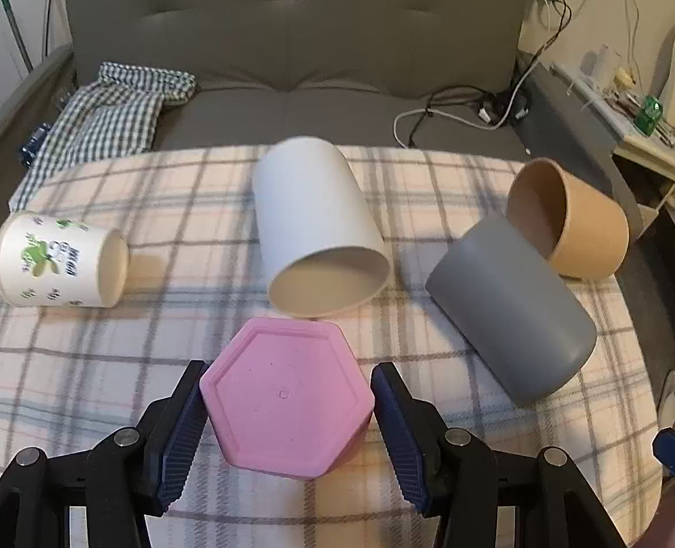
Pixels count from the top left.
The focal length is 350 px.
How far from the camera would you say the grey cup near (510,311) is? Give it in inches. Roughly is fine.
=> 7
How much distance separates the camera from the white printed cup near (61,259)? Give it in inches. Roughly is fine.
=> 6
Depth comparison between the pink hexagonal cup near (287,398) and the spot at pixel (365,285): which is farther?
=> spot at pixel (365,285)
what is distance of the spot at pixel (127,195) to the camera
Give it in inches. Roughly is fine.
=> 10
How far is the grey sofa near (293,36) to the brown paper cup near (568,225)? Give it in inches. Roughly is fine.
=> 29
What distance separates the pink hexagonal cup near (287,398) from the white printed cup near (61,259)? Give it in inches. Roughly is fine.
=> 7
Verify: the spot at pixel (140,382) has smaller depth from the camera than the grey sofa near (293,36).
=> yep
